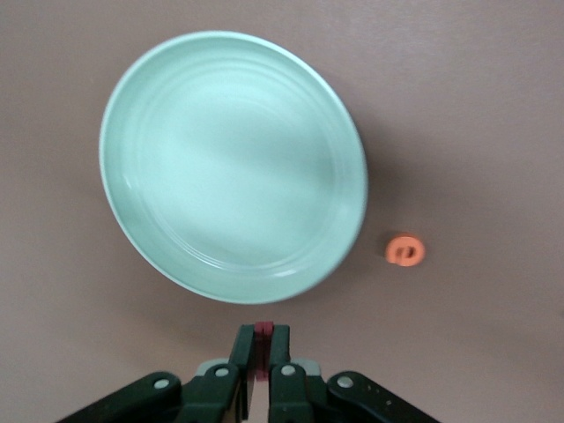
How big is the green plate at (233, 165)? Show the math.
Real size ≈ 19.5 cm
Opposite edges: (131, 66), (333, 268)
Apparent size = √((333 − 131)² + (268 − 66)²) = 286 px
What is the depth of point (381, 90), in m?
0.22
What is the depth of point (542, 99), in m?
0.21
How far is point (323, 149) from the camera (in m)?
0.24
